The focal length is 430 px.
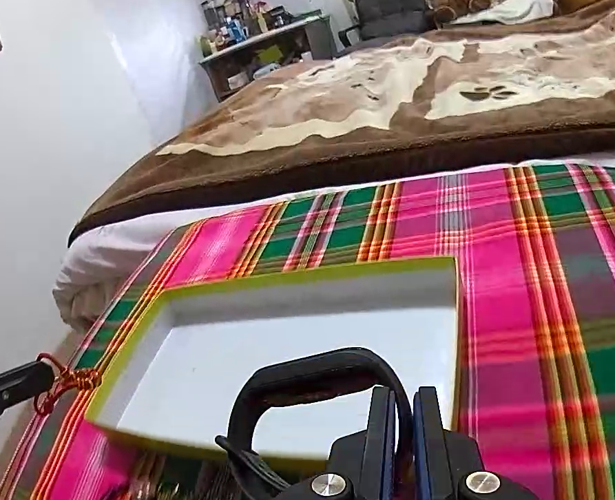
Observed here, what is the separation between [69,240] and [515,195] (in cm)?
93.8

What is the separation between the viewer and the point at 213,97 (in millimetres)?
2536

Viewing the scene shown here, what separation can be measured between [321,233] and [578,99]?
591 mm

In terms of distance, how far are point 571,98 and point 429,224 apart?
1.737ft

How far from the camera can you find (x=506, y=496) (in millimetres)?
59

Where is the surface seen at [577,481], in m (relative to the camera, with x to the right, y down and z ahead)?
(0.127, 0.113, 0.152)

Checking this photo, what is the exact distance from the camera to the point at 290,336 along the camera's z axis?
31.8 centimetres

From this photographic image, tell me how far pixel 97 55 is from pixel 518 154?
1927mm

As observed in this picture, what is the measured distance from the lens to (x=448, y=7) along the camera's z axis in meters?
2.056

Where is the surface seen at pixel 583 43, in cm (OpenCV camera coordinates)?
(83.9, -71.1, 104.1)

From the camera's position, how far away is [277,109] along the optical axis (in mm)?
1154

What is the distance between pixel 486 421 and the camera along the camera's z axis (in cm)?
20.3

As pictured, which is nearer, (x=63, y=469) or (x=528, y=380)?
(x=528, y=380)

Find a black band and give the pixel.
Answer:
[320, 376]

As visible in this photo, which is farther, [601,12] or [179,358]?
[601,12]

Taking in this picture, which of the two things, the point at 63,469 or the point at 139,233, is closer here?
the point at 63,469

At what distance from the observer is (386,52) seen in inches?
60.73

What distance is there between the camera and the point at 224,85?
8.375ft
